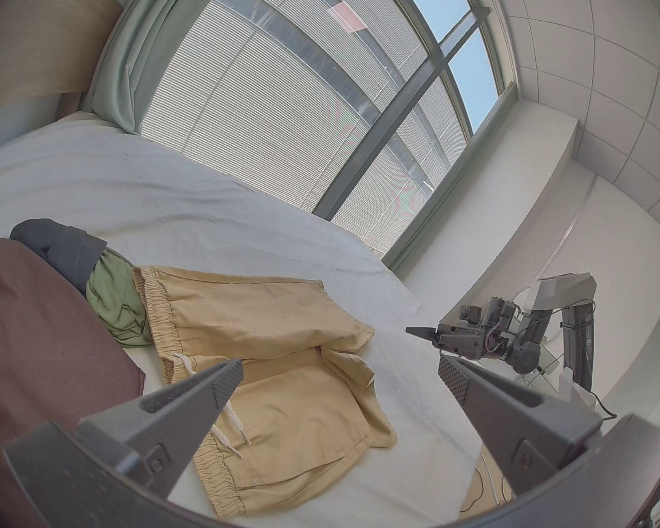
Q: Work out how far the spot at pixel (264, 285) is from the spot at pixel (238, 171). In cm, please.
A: I get 96.8cm.
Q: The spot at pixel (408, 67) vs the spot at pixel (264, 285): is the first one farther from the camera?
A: yep
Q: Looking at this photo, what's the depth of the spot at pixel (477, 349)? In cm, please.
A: About 27.8cm from the camera.
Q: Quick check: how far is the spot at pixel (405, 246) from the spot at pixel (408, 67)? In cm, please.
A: The distance is about 162.1cm.
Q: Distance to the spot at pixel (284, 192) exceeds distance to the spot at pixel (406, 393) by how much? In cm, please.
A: The spot at pixel (284, 192) is farther by 94.6cm.
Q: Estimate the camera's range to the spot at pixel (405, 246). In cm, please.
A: About 208.0cm from the camera.
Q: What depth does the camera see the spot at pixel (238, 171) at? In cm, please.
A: About 111.8cm.
